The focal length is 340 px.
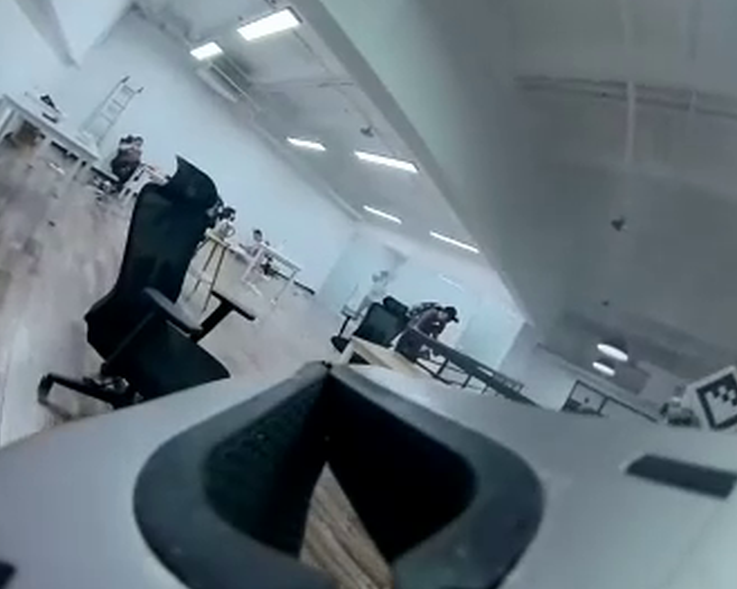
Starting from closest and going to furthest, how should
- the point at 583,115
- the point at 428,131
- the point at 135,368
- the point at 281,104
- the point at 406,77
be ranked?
1. the point at 135,368
2. the point at 406,77
3. the point at 428,131
4. the point at 583,115
5. the point at 281,104

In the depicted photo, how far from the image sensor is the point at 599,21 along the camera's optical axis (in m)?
1.654

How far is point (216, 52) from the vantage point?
391.8 cm

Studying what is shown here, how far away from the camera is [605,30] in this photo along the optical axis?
169.5 centimetres

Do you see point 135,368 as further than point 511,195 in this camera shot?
No

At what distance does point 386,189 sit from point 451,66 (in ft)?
11.243

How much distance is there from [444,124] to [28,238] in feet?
10.807

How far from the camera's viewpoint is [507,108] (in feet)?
8.817

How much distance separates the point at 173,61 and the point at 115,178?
2327 millimetres

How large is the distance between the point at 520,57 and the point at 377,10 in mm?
1670

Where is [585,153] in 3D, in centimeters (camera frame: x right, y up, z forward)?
(241.9, 138.2, 320.4)

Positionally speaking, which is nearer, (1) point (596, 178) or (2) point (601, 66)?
(2) point (601, 66)

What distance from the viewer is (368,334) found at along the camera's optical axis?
4.086 meters

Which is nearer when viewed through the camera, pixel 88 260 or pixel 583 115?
pixel 88 260

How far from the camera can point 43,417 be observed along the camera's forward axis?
3.302 ft

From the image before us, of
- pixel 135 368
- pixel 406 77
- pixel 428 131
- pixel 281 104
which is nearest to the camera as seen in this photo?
pixel 135 368

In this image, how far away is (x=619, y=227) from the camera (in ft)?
10.742

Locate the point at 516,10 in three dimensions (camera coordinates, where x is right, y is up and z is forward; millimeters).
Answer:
(1231, 2055, 1911)

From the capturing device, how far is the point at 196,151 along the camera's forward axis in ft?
16.270

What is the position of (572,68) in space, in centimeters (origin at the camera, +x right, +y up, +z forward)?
(176.8, 172.5, 220.0)

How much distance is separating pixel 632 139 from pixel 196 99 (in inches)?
240.19

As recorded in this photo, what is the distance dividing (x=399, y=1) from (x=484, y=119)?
1.344 meters

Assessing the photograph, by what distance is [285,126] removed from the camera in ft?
17.584
